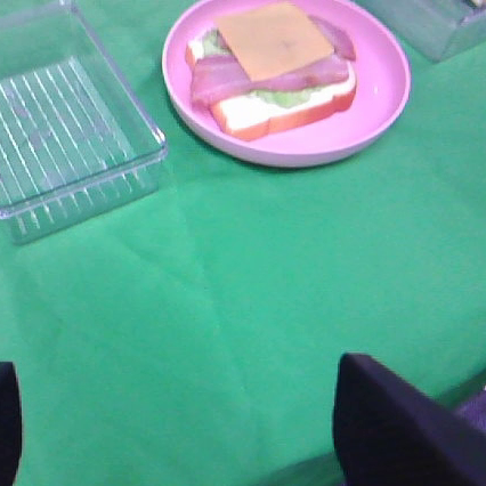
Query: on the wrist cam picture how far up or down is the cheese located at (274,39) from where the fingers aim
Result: That's 6.8cm up, gripper frame.
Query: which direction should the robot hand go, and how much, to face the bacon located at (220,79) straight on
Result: Shift 4.4cm right and 3.7cm up.
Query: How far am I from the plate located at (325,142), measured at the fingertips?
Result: Close to 39.4cm.
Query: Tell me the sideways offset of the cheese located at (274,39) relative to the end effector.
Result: For the cheese located at (274,39): 9.4cm right.
